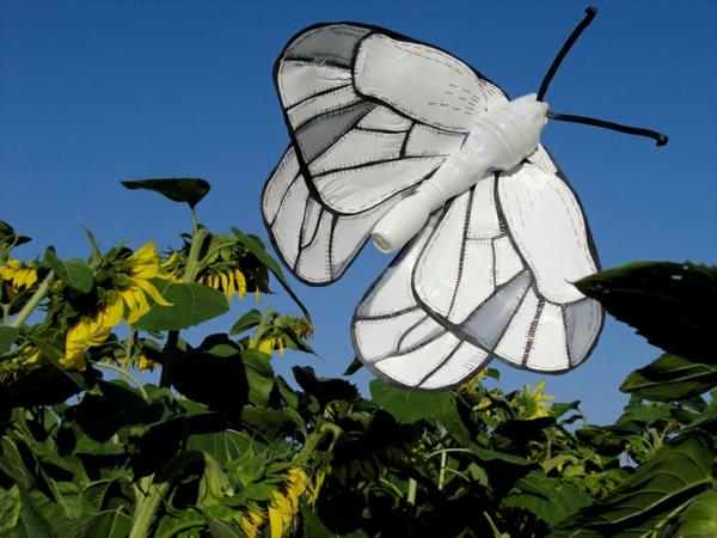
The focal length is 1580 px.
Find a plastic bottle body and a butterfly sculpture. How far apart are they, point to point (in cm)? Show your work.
Plastic bottle body: pixel (467, 166), depth ≈ 184.4 cm
Butterfly sculpture: pixel (430, 202), depth ≈ 184.4 cm
Difference across the image ≈ 6.0 cm
Depth difference = 184.4 - 184.4 = 0.0 cm
Straight-line distance = √(difference across the image² + depth difference²) = √(6.0² + 0.0²) = 6.0 cm
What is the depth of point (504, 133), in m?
1.816
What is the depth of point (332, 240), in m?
1.925
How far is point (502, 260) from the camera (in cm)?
186.5
